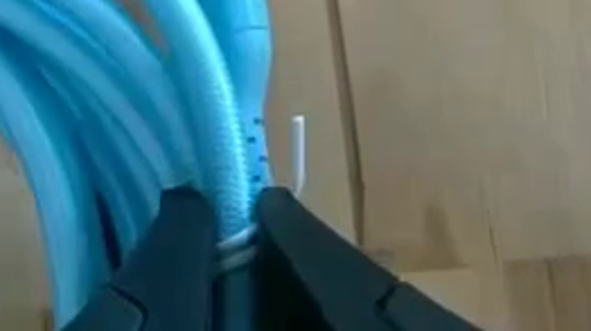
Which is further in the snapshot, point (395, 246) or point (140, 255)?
point (395, 246)

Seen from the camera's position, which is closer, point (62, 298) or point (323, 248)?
point (323, 248)

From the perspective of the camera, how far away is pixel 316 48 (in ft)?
0.438

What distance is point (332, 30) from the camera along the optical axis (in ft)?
0.439

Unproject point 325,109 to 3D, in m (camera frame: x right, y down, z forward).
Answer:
(0.005, -0.010, 0.133)

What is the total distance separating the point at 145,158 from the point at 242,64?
22 mm

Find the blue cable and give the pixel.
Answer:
(231, 192)

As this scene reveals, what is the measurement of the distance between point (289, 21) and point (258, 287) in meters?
0.053

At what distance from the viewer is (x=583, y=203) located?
0.452ft

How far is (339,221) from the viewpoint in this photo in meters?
0.133

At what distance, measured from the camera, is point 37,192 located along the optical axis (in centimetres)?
12.0

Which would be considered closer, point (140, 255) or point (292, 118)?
point (140, 255)

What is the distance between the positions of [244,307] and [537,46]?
0.074 metres

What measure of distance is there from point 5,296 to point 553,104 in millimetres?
103

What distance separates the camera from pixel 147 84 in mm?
112

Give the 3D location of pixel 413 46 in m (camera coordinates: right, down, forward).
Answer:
(0.021, -0.022, 0.136)

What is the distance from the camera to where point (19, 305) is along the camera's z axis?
0.126 metres

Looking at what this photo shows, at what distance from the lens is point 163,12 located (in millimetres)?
108
